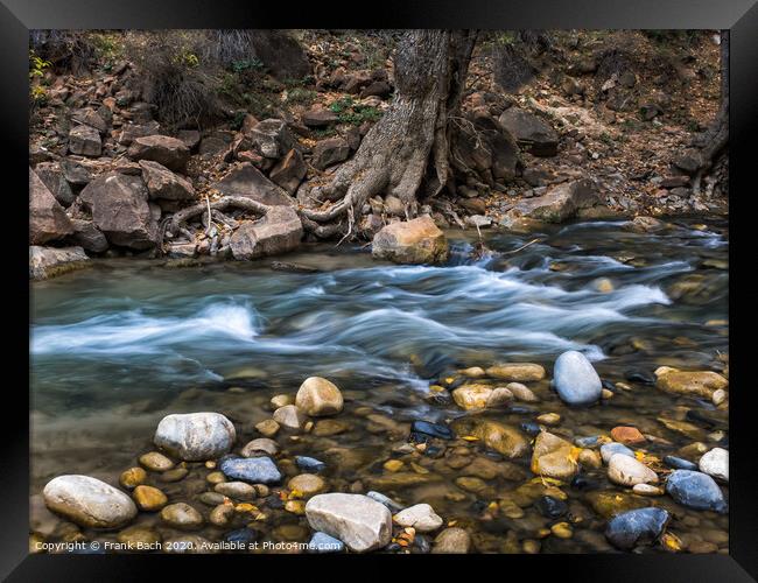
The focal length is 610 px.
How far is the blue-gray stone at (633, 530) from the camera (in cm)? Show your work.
Edges: (604, 533), (670, 517)
Physical size ≈ 20.5 cm
Size in the image = √((670 − 604)² + (533 − 517)²) = 68 px
Depth = focal length × physical size / size in the image = 610 × 20.5 / 68 = 183.9 cm
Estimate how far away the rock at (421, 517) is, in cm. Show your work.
Edges: (392, 519), (442, 519)
Physical size ≈ 15.7 cm
Size in the image = 442 − 392 = 50 px
Depth = focal length × physical size / size in the image = 610 × 15.7 / 50 = 191.5 cm
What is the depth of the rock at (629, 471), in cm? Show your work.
Edges: (606, 466), (658, 479)
Physical size ≈ 18.5 cm
Size in the image = √((658 − 606)² + (479 − 466)²) = 54 px
Depth = focal length × physical size / size in the image = 610 × 18.5 / 54 = 209.0 cm
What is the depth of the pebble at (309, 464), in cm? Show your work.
Edges: (294, 459), (324, 468)
Physical size ≈ 11.7 cm
Size in the image = √((324 − 294)² + (468 − 459)²) = 31 px
Depth = focal length × physical size / size in the image = 610 × 11.7 / 31 = 230.2 cm
